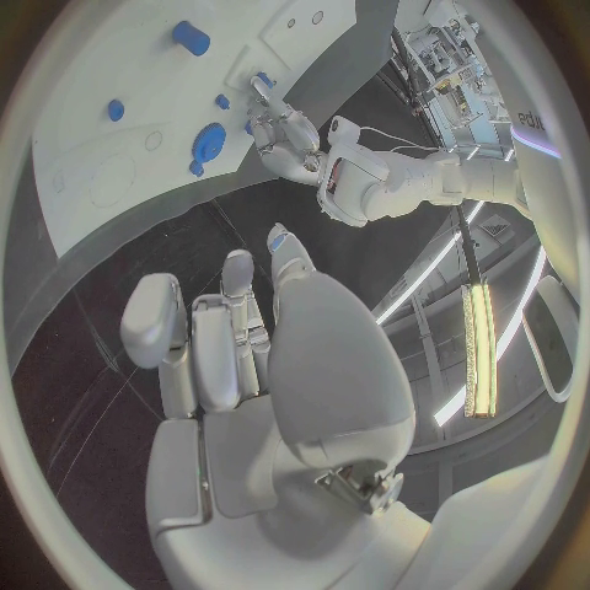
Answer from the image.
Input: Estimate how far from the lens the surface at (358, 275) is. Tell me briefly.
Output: The camera sees the surface at (358, 275) at a depth of 1.182 m.
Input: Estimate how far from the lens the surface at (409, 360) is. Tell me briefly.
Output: The camera sees the surface at (409, 360) at a depth of 2.317 m.
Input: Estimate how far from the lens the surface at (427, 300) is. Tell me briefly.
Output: The camera sees the surface at (427, 300) at a depth of 2.490 m.
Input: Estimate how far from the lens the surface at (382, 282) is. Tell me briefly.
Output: The camera sees the surface at (382, 282) at a depth of 1.207 m.
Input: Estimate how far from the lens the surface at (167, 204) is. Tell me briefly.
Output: The camera sees the surface at (167, 204) at a depth of 0.249 m.
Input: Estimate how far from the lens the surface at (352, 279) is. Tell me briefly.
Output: The camera sees the surface at (352, 279) at a depth of 1.191 m.
